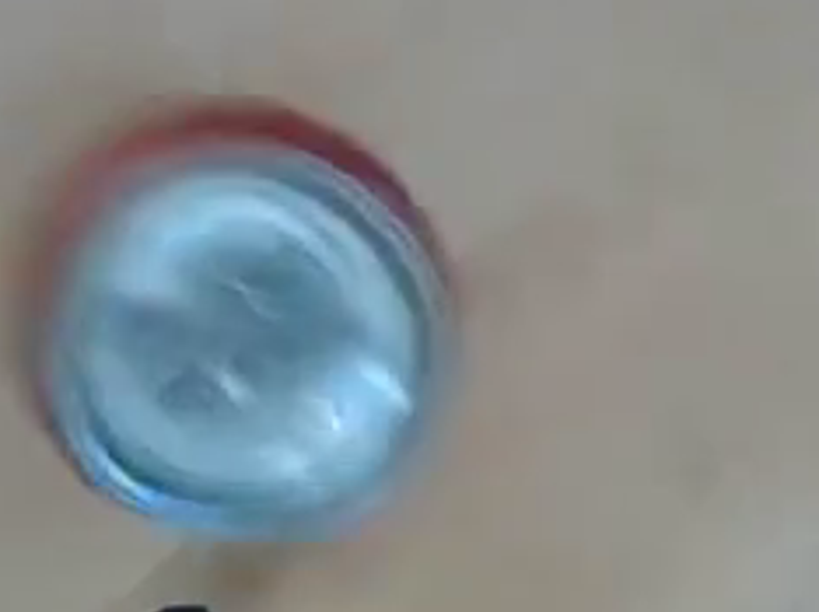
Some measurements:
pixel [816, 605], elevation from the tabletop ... 0 centimetres
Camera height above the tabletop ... 27 centimetres
